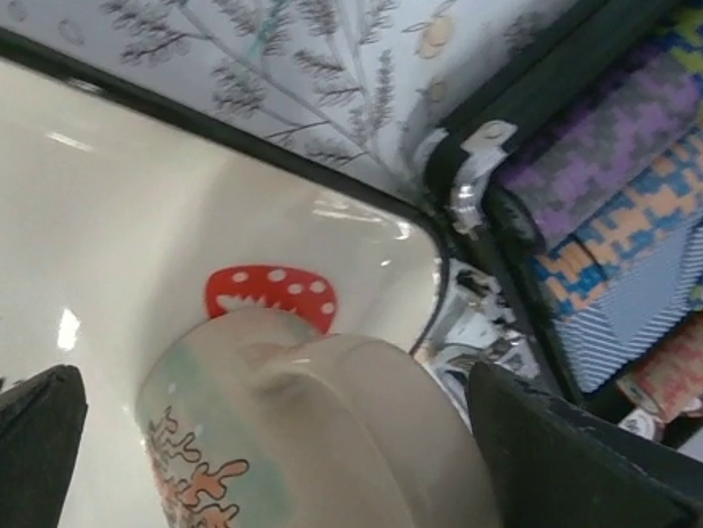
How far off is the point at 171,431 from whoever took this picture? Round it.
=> 20 cm
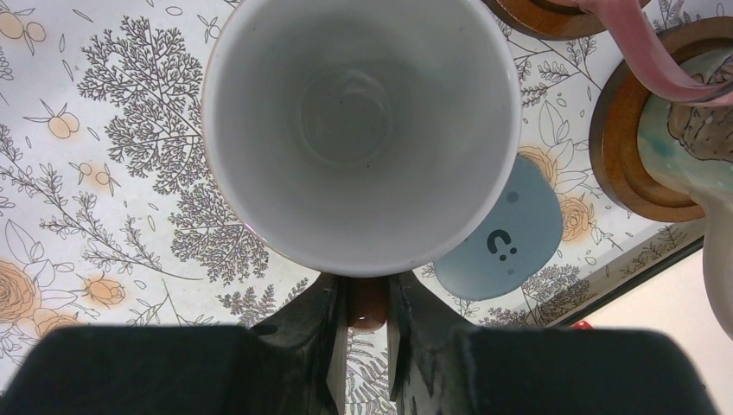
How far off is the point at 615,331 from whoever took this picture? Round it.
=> 3 cm
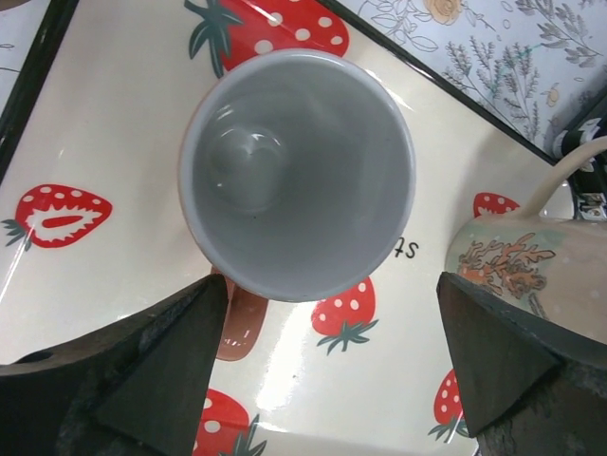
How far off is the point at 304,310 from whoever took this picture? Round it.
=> 26 cm
